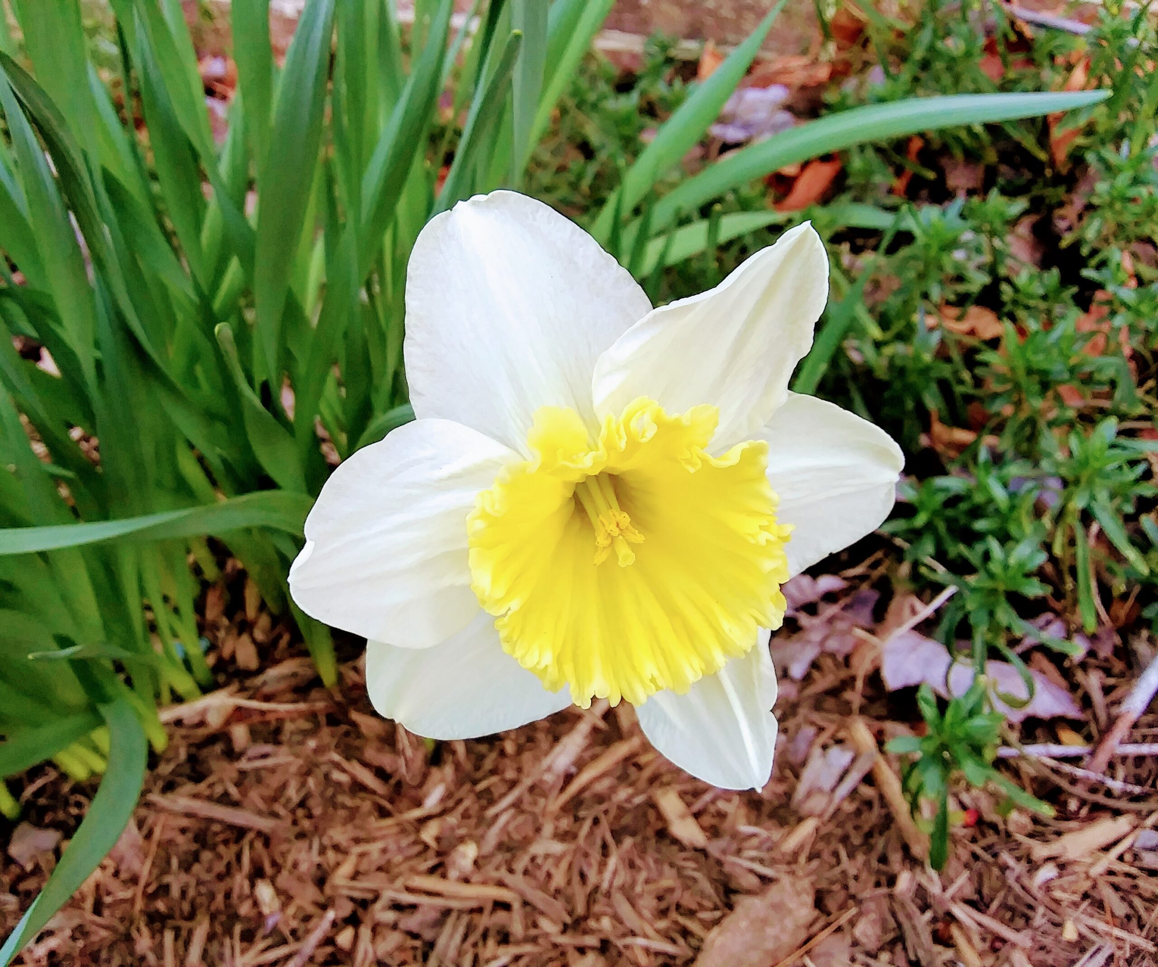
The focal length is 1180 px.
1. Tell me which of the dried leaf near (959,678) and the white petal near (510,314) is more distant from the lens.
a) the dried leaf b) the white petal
a
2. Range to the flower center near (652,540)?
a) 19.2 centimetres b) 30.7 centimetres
a
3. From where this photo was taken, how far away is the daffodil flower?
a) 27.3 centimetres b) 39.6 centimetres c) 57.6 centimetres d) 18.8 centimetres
d
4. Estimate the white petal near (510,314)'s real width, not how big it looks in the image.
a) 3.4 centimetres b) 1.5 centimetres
a
